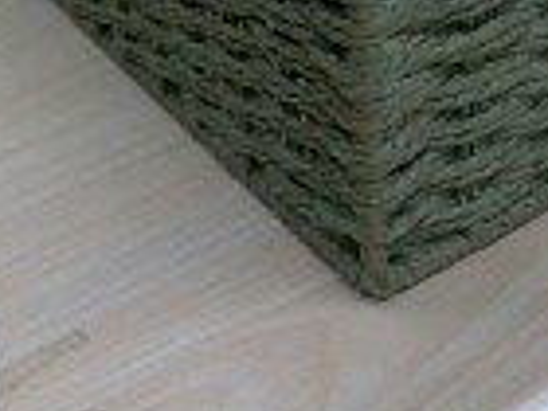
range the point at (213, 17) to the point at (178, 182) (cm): 5.6
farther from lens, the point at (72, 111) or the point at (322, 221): point at (72, 111)
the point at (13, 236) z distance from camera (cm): 25.5
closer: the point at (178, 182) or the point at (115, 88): point at (178, 182)
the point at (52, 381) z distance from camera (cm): 21.0
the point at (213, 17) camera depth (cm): 23.0
